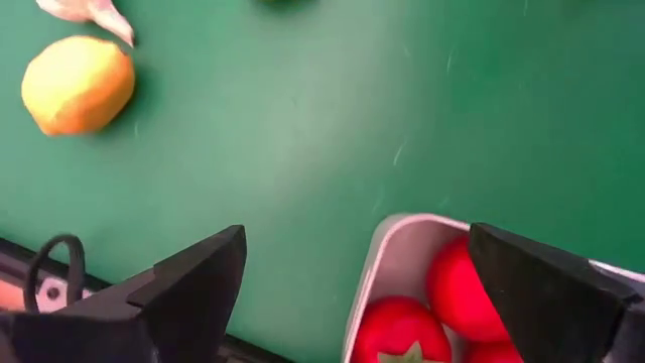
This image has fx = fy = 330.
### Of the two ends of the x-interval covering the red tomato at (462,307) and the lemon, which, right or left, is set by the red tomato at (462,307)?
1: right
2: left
1

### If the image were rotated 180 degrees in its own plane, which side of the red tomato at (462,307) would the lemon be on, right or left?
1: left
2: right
2

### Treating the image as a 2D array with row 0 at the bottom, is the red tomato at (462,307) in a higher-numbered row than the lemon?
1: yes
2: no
2

